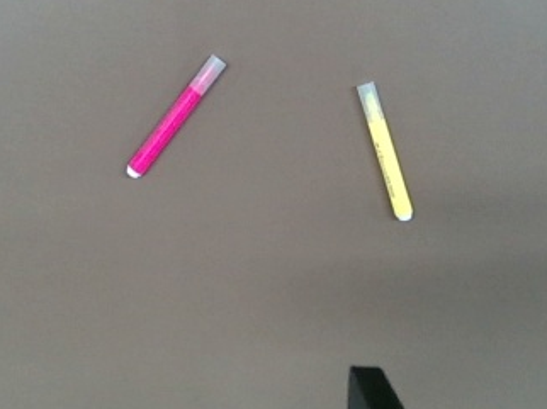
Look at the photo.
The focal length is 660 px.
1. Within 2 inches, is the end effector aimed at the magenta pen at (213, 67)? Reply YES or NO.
NO.
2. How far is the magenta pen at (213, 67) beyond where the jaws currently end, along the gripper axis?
43.1 centimetres.
